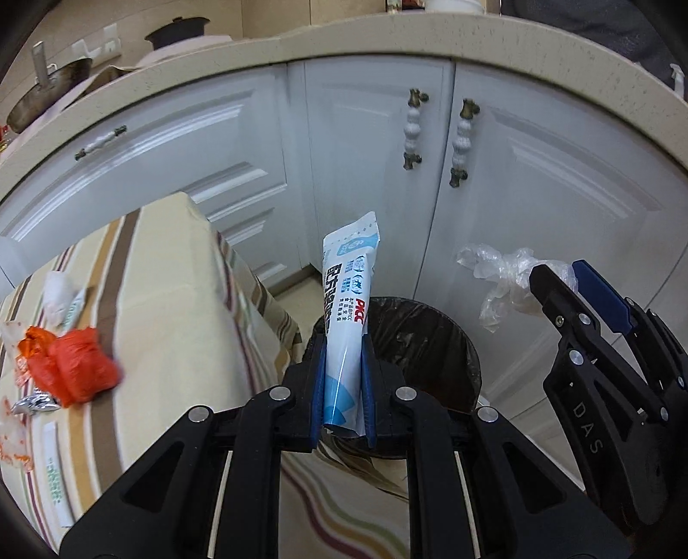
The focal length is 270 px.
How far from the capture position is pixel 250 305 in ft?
0.90

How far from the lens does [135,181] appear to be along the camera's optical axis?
0.38 meters

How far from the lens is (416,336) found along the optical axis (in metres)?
0.46

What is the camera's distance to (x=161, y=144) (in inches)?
15.13

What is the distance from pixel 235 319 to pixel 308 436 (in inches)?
7.14

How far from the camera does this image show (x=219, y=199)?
0.56 meters

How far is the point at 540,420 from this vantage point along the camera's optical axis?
1.211 ft

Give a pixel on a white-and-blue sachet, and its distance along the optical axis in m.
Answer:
[348,293], 0.125 m

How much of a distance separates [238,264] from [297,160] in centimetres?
39.1

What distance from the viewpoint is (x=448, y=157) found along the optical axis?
0.31m

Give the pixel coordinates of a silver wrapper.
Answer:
[33,404]

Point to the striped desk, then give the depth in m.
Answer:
(172, 302), 0.173 m

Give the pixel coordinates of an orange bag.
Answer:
[73, 369]

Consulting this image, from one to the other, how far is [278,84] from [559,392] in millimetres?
663

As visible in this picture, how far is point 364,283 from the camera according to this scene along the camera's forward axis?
0.429 ft

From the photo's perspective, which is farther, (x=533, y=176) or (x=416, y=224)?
(x=416, y=224)

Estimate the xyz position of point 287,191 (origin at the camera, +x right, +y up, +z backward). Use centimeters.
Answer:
(-15.4, 23.1, -67.5)

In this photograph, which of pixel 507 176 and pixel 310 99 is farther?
pixel 310 99

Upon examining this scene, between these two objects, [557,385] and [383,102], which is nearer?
[557,385]

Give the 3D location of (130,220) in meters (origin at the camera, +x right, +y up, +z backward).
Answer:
(-0.297, 0.080, -0.272)

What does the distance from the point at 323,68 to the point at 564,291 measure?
0.52 meters
